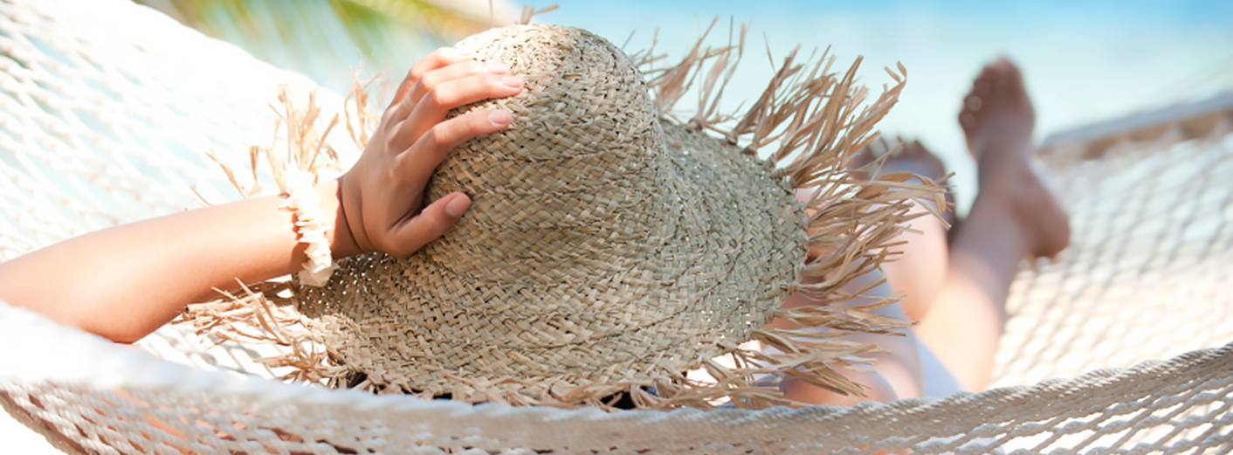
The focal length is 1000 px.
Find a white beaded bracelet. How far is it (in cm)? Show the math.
Pixel: (310, 227)
Edges: (296, 169), (322, 285)
Apparent size = √((322 - 296)² + (285 - 169)²) = 119 px
Actual size ≈ 7.4 cm
Distance = focal length × actual size / apparent size = 1000 × 7.4 / 119 = 62.2 cm
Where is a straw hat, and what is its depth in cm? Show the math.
Pixel: (610, 247)
Edges: (299, 320), (901, 197)
Apparent size = √((901 - 299)² + (320 - 197)²) = 614 px
Actual size ≈ 36.6 cm
Distance = focal length × actual size / apparent size = 1000 × 36.6 / 614 = 59.6 cm
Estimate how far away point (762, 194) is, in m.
0.699
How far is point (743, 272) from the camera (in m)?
0.639
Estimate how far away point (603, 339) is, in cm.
58.5
